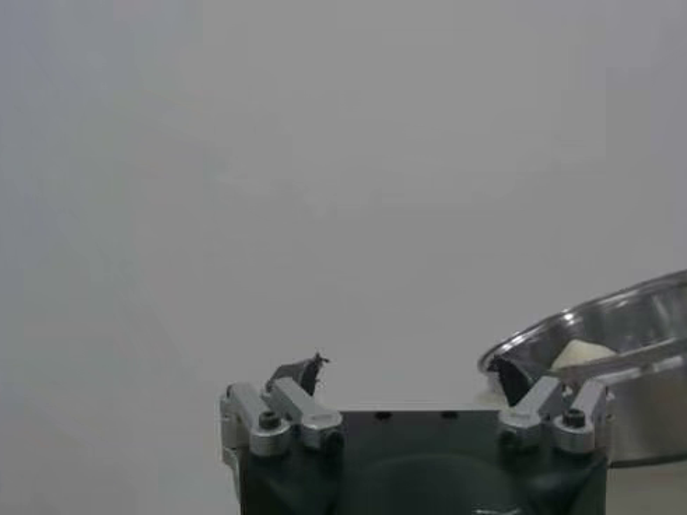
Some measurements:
Input: Can you tell how far the spot at (136, 184) is from the camera? Measure in inches. A rough figure will do. Format: JSON
Output: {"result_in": 27}
Input: So how far away from us is the spot at (346, 206) in this picture? Measure in inches. A rough figure will do. Format: JSON
Output: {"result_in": 27}
Input: Find how much deeper the spot at (119, 433) is than the spot at (620, 452) in this image. Measure in inches. A rough figure will do. Format: JSON
Output: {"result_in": 15}
Input: For the log: distance between the spot at (232, 133) and the spot at (136, 184)? Measure in inches. A rough figure will do. Format: JSON
Output: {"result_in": 6}
Input: The spot at (620, 452) to the spot at (346, 206), how far? Measure in inches. A rough figure will do. Format: JSON
Output: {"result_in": 20}
Input: Estimate the distance between the camera and the spot at (342, 74). Measure in inches. A rough figure will do. Format: JSON
Output: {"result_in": 28}
Input: Is it more than 20 in from the camera to the spot at (232, 133)? Format: JSON
Output: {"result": true}
